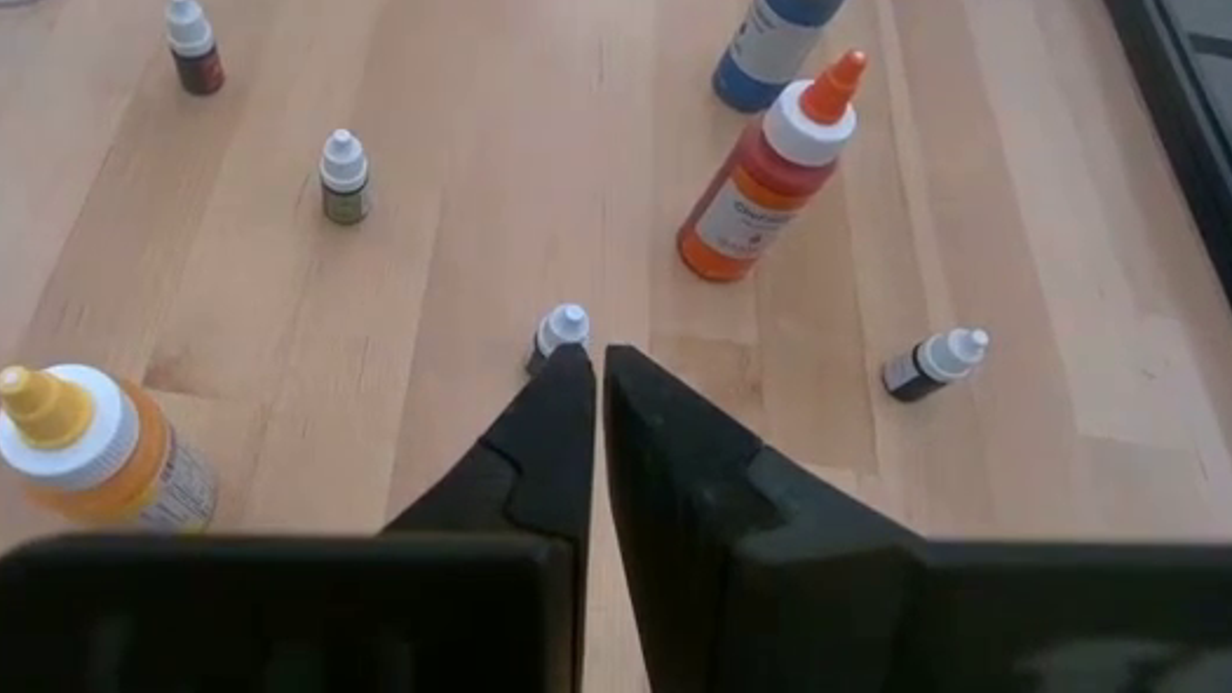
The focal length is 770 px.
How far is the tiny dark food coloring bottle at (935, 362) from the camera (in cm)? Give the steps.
Physical size ≈ 4.5 cm
Edge pixels: (888, 386), (989, 336)
Apparent size = sqrt((989 - 888)^2 + (386 - 336)^2) = 113 px
Depth = focal length * physical size / apparent size = 770 * 4.5 / 113 = 30.7 cm
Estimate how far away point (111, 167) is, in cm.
31.5
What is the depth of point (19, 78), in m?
0.329
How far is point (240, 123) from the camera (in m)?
0.335
